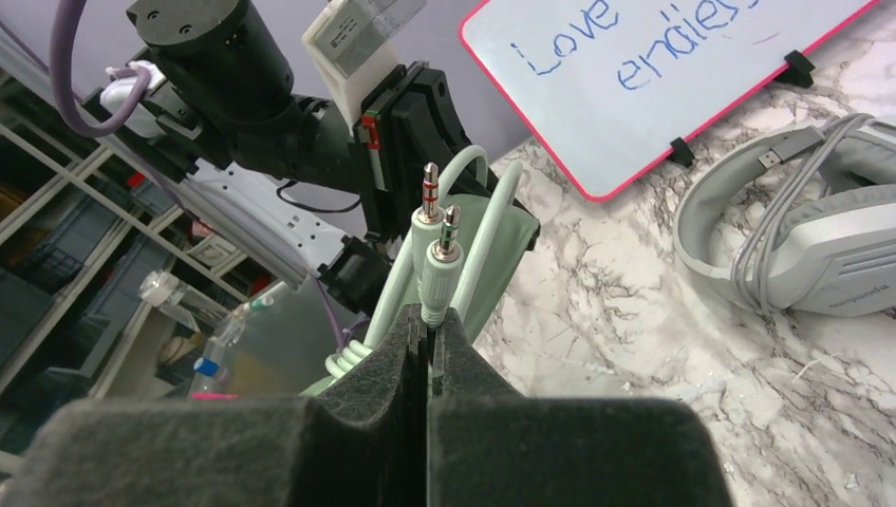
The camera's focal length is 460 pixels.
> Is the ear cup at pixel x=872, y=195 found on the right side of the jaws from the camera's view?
Yes
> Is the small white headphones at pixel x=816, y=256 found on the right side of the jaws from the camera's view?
Yes
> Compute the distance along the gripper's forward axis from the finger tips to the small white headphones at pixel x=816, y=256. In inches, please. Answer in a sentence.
Looking down the gripper's axis, the fingertips are behind the small white headphones at pixel x=816, y=256 by 4.6 in.
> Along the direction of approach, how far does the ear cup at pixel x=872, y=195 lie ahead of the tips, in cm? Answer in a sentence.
The ear cup at pixel x=872, y=195 lies ahead of the gripper tips, along the gripper axis, by 14.1 cm.
